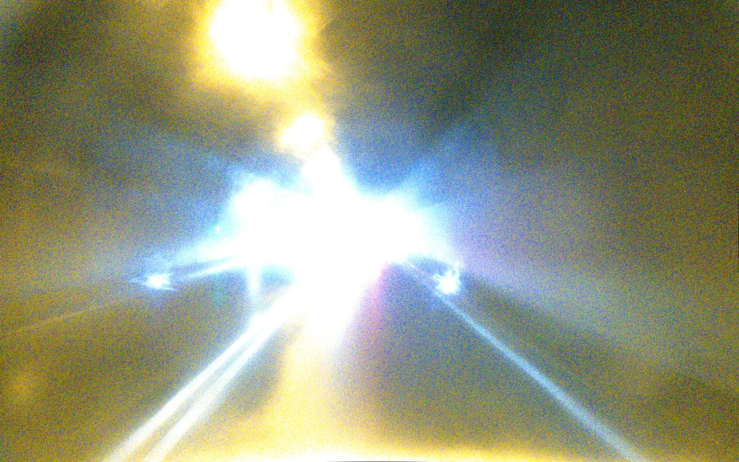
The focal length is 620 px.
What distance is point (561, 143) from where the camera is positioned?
1084 cm

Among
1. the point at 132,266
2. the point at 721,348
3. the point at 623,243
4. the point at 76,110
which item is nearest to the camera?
the point at 721,348

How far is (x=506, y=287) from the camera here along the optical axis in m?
14.7

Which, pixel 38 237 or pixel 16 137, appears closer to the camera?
pixel 16 137

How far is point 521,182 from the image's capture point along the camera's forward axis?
13820 mm

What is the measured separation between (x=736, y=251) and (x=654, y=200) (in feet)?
6.03

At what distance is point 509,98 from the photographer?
13430 millimetres

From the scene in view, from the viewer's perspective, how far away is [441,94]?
655 inches

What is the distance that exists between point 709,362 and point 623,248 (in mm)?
2709

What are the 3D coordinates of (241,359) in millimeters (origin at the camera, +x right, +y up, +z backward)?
(-1689, -1585, -7810)

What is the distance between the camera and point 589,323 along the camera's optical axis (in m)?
9.45

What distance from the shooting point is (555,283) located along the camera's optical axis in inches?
441

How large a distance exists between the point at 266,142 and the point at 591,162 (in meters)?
17.5

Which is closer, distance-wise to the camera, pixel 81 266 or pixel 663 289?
pixel 663 289

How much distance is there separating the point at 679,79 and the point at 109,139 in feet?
45.8

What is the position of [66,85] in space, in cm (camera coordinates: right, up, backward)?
(-658, 286, -1320)

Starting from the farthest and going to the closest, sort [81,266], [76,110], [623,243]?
[81,266]
[76,110]
[623,243]

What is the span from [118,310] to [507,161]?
934 centimetres

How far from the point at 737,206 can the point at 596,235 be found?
12.1ft

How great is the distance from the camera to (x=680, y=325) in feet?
22.3

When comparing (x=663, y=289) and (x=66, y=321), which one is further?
(x=66, y=321)

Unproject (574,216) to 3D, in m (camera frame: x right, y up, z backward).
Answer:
(3.46, 0.17, -10.83)

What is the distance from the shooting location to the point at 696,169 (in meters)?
6.71
